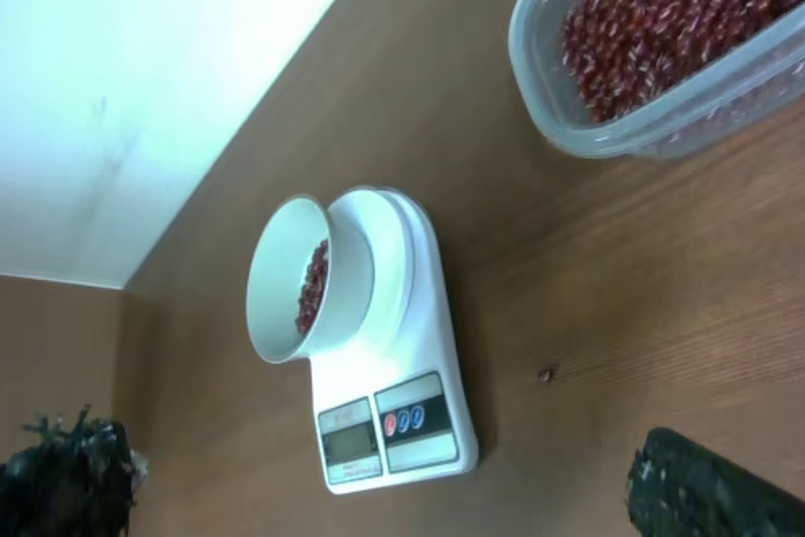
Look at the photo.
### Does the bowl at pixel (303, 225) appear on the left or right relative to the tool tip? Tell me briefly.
Left, I think.

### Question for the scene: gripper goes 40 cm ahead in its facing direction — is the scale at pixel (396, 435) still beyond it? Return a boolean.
False

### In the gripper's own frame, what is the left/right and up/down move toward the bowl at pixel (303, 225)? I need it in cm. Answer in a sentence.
In gripper coordinates, pointing the fingers straight at the bowl at pixel (303, 225) calls for a shift of 7.1 cm left and 7.7 cm down.

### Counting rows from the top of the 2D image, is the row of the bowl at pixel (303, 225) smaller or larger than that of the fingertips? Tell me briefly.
The row number is smaller for the bowl at pixel (303, 225).

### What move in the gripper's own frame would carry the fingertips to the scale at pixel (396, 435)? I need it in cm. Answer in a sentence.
It's 0.3 cm right, 18.7 cm down and 20.3 cm forward.

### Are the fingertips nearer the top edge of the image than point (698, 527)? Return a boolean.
True.

